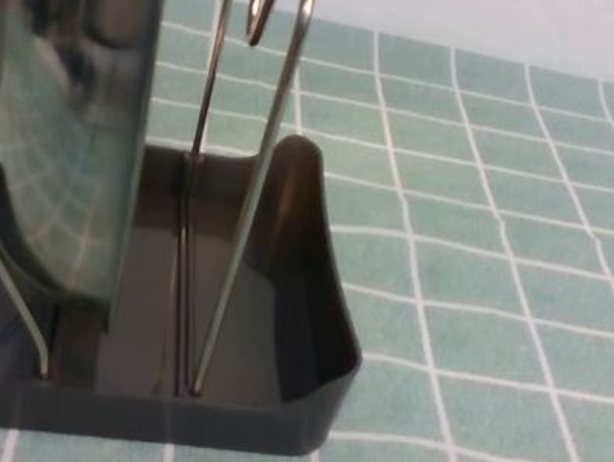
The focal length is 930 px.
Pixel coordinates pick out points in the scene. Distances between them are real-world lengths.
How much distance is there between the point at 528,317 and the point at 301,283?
111 millimetres

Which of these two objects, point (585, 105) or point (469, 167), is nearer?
point (469, 167)

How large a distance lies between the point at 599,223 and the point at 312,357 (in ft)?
0.73

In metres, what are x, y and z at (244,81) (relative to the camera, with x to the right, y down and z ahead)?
(-0.035, -0.083, 0.526)

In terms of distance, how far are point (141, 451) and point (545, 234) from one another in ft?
0.87

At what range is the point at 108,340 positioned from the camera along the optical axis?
0.34 meters

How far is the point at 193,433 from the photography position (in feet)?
1.03

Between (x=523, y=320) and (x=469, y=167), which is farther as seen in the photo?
(x=469, y=167)

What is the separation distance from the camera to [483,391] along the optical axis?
0.38 metres

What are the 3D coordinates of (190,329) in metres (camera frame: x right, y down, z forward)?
(-0.045, 0.039, 0.362)

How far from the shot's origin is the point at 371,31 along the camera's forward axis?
2.023 feet

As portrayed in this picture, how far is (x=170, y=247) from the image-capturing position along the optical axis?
39.6 centimetres

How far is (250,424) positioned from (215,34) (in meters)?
0.30

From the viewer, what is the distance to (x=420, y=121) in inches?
21.51

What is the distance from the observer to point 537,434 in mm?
374

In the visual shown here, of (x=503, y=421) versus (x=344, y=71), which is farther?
(x=344, y=71)

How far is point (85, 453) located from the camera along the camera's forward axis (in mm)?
303
